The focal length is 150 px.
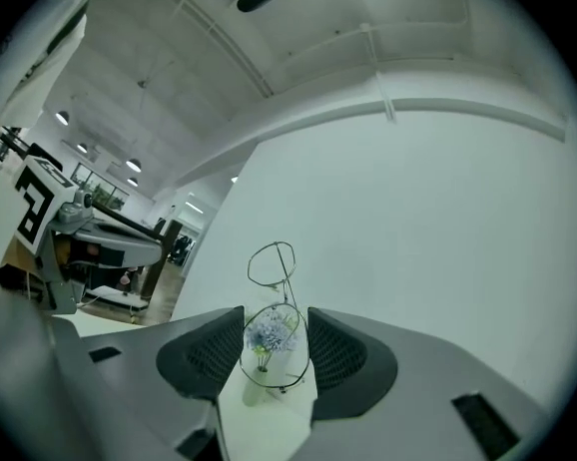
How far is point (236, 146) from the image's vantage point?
1341mm

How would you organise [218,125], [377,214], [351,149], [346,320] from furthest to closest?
[218,125], [351,149], [377,214], [346,320]

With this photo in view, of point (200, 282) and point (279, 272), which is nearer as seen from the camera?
point (279, 272)

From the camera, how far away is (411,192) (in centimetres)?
41.5

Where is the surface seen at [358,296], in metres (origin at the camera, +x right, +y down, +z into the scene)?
(0.193, 0.178, 0.371)

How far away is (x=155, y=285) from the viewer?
150.3 centimetres

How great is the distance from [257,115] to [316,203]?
5.423ft

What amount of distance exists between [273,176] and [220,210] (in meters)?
0.459

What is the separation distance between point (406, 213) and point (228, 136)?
2.135 metres

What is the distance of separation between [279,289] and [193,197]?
174.39 inches

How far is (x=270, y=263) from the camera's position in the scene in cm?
56.9

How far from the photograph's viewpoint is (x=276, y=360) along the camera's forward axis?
381 mm

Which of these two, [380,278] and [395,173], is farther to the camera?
[395,173]

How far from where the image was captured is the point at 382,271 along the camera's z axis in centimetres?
37.0

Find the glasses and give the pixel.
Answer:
(285, 287)

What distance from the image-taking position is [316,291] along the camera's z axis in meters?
0.436

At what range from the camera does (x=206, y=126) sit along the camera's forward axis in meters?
2.381

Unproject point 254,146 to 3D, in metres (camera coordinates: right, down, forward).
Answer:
(-0.307, -0.778, 1.268)
